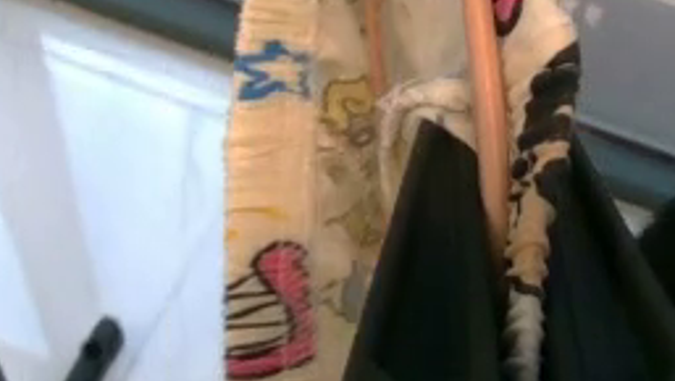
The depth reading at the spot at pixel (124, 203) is 1.4 m.
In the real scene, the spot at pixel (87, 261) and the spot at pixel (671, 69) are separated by 0.9 m, point to point.
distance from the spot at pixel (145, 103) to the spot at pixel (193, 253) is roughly 0.3 m
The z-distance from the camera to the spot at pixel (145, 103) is 1.5 m.
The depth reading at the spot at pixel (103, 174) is 1.4 m.
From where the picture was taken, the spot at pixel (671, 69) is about 1.3 m away.
